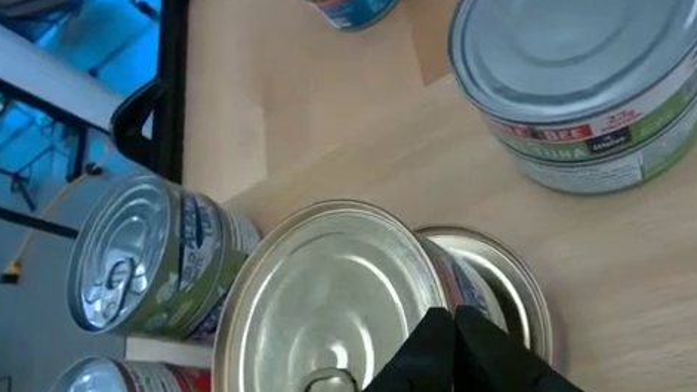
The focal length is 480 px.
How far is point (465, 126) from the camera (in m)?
0.24
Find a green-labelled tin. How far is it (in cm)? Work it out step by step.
Pixel: (156, 244)
Opposite edges: (105, 332), (194, 194)
Apparent size = √((194 − 105)² + (332 − 194)²) = 164 px
True size ≈ 7.9 cm
Depth = focal length × true size ÷ apparent size = 480 × 7.9 ÷ 164 = 23.1 cm
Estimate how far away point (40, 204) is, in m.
2.54
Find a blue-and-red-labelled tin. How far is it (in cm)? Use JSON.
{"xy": [355, 6], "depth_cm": 35.0}
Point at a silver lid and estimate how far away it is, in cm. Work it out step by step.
Pixel: (570, 39)
Opposite edges: (450, 48), (690, 48)
Apparent size = 690 − 450 = 240 px
True size ≈ 7.6 cm
Depth = focal length × true size ÷ apparent size = 480 × 7.6 ÷ 240 = 15.2 cm
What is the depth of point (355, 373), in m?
0.13
